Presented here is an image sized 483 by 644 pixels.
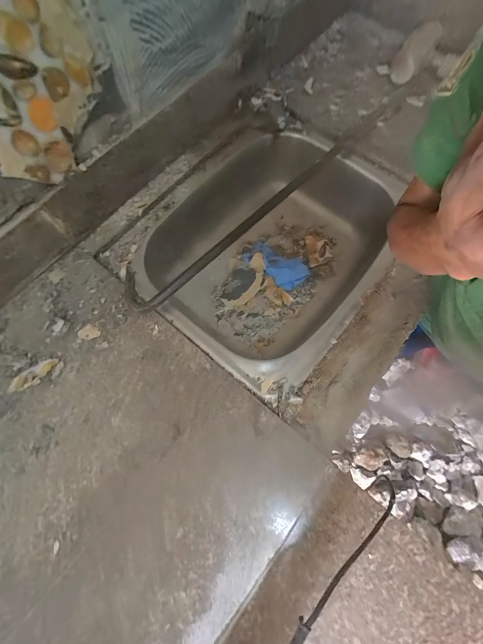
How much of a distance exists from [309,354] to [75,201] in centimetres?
48.5

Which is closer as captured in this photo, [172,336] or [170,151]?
[172,336]

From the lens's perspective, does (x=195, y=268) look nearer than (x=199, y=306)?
Yes

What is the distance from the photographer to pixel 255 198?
720 mm

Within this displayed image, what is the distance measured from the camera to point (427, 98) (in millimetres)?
677

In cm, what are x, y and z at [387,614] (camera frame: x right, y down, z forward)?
(19.3, 38.7, 36.7)

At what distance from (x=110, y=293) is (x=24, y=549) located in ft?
1.280

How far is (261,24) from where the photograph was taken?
571 millimetres

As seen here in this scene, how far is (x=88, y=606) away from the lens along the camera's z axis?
1.201 feet

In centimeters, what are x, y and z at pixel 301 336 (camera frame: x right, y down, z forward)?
(14.2, 3.4, 66.1)

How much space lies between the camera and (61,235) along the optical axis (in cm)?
50.0

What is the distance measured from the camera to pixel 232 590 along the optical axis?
372 millimetres

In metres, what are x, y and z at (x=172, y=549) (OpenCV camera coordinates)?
(-0.096, 0.316, 0.386)

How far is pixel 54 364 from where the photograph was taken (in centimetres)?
45.9

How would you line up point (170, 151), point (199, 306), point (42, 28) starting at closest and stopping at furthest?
1. point (42, 28)
2. point (170, 151)
3. point (199, 306)

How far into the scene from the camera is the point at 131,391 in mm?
449

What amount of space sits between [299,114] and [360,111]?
5.66 inches

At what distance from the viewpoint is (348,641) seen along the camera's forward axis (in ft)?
1.174

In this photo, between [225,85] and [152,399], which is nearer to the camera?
[152,399]

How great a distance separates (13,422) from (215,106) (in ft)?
2.305

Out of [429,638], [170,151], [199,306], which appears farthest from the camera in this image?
[199,306]

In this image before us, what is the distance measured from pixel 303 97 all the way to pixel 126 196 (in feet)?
1.572

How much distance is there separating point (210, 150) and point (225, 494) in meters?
0.661
